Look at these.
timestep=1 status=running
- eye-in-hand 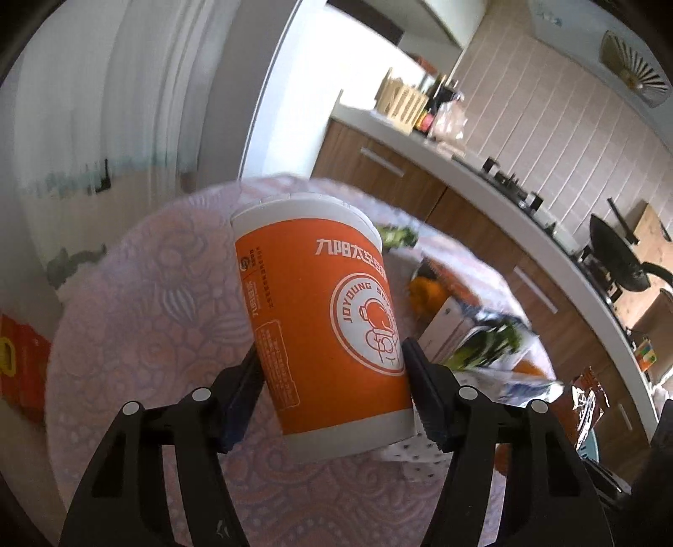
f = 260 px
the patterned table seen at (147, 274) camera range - 15.8cm.
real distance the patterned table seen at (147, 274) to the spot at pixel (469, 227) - 56.5cm.
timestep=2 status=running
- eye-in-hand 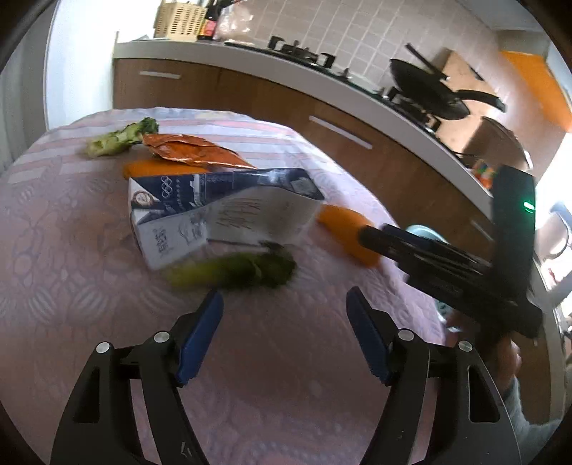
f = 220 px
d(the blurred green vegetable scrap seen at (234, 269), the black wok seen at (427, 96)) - 67.2cm.
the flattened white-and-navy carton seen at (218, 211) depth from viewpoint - 13.3cm.
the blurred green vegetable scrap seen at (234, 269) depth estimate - 14.1cm.
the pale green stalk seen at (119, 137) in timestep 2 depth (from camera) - 15.8cm.
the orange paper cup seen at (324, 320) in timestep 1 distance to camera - 9.5cm.
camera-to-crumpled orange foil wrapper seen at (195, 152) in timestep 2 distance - 15.8cm.
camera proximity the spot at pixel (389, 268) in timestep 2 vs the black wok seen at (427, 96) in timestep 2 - The spot at pixel (389, 268) in timestep 2.
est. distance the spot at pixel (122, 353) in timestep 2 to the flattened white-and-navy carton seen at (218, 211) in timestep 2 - 9.9cm.
